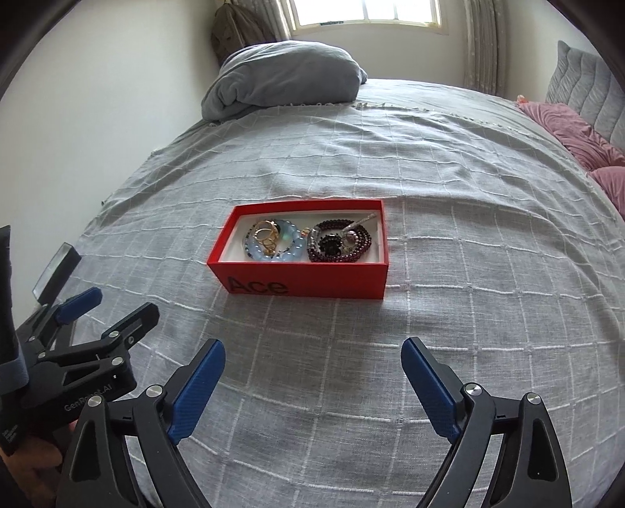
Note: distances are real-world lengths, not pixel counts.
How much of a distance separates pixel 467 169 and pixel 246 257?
410mm

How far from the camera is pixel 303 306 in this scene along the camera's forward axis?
246 millimetres

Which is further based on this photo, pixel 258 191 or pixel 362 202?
pixel 258 191

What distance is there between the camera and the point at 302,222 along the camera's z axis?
26.4 cm

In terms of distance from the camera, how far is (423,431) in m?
0.15

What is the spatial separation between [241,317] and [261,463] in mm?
153

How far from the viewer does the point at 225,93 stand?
0.60 meters

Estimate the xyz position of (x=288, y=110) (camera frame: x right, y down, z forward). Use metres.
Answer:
(-0.084, -0.533, 0.646)

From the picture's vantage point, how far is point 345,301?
0.789ft

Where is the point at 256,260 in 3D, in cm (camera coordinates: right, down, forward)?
(-5.8, -1.5, 23.9)

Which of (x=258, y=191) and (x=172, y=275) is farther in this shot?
(x=258, y=191)

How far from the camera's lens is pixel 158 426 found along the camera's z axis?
0.05 meters

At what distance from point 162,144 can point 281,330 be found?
170.6 centimetres

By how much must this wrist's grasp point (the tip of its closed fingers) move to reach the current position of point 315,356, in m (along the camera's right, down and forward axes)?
(-0.001, 0.039, 0.086)

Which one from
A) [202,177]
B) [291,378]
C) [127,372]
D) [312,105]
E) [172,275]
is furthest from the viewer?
[312,105]

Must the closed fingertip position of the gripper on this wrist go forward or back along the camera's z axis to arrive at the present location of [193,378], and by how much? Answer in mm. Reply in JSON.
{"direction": "back", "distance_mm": 50}

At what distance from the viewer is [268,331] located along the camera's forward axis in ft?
0.77

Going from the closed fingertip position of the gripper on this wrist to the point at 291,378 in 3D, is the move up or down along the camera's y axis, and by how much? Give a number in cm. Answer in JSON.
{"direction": "down", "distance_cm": 5.7}

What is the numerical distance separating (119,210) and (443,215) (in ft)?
2.40

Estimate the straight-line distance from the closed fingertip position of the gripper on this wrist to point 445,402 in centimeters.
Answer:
7.7

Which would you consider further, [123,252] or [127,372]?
[123,252]

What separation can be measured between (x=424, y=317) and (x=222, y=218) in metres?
0.33

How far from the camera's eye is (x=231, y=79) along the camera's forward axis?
56.8 centimetres

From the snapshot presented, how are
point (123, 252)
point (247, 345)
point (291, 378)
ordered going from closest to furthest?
point (291, 378), point (247, 345), point (123, 252)

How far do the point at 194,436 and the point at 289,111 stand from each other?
830mm

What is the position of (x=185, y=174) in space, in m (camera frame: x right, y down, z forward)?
(-0.321, -0.253, 0.503)

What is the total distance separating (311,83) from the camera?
0.60 metres
